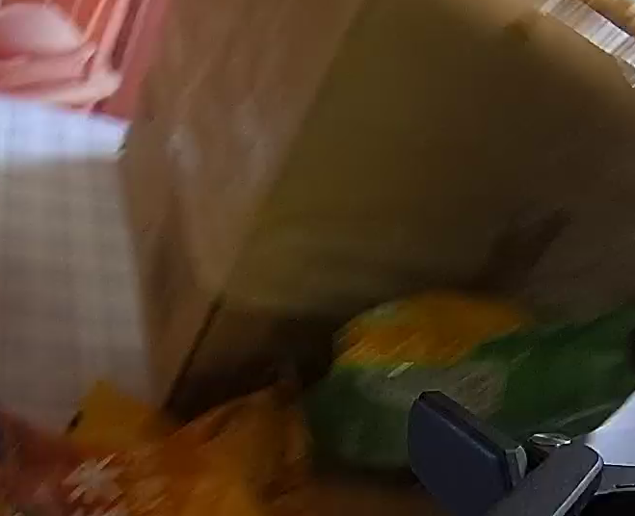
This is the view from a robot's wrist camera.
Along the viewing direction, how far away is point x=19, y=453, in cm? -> The camera is 21.3 cm from point x=19, y=453.
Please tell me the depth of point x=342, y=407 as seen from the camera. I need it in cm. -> Point x=342, y=407 sits about 23.0 cm away.
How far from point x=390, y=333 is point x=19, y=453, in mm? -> About 126 mm apart.
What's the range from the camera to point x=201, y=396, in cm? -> Looks like 27.5 cm.
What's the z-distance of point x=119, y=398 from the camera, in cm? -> The camera is 28.0 cm from point x=119, y=398.
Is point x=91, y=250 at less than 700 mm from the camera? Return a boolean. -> True
